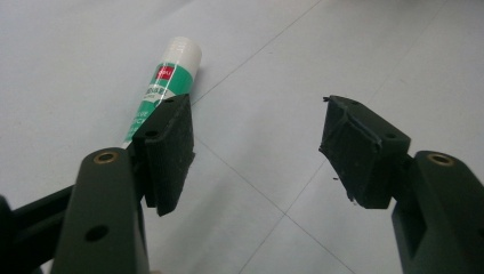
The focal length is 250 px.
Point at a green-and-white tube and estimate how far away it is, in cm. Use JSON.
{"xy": [174, 77], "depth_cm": 15.3}
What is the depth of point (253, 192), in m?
0.146
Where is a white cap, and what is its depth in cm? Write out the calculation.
Location: (182, 54)
Opposite edges: (169, 46), (198, 63)
Size in the image = sqrt((198 - 169)^2 + (63 - 46)^2) = 34 px
Physical size ≈ 2.2 cm
Distance from the camera = focal length * physical size / size in the image = 250 * 2.2 / 34 = 16.2 cm
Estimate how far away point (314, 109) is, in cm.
17.6
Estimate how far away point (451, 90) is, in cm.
19.2
